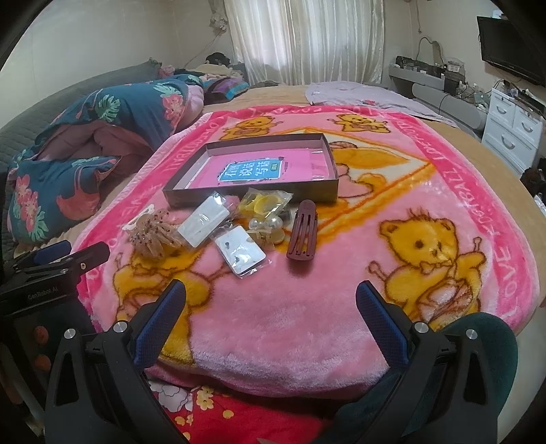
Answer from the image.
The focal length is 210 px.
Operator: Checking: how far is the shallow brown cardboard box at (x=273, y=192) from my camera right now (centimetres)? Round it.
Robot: 26 centimetres.
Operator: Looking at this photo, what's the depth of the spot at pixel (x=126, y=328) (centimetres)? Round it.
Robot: 6 centimetres.
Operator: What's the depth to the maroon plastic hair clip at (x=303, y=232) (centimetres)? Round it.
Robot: 27 centimetres.
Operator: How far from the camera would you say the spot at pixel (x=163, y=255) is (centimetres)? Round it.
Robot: 26 centimetres.
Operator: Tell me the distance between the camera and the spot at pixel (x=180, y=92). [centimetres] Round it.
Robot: 64 centimetres.
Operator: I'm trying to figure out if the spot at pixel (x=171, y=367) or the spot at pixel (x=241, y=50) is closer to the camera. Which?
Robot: The spot at pixel (x=171, y=367).
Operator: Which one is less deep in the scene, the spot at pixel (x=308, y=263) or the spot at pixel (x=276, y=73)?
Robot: The spot at pixel (x=308, y=263).
